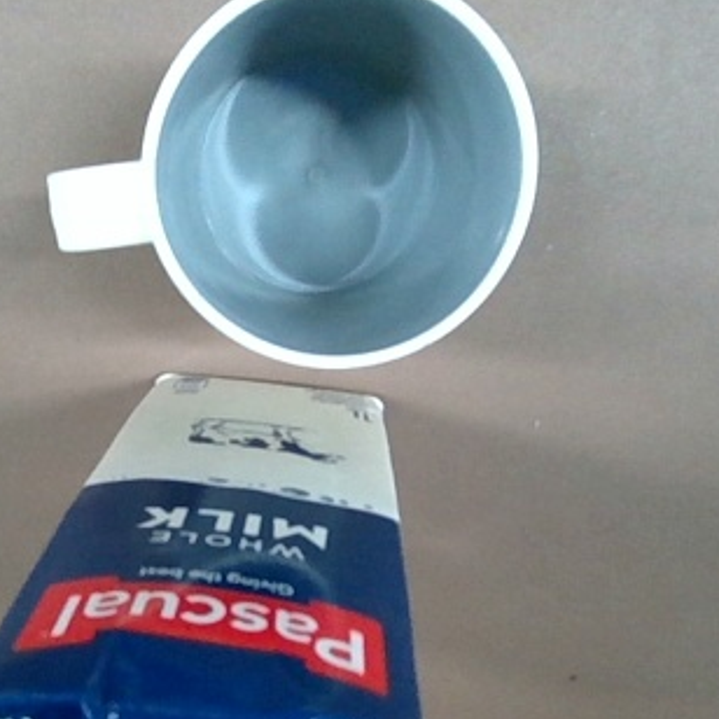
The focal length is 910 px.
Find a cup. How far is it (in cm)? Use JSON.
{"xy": [330, 185], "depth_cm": 27.9}
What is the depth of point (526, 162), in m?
0.186
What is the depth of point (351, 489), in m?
0.200
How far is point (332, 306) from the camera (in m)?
0.260
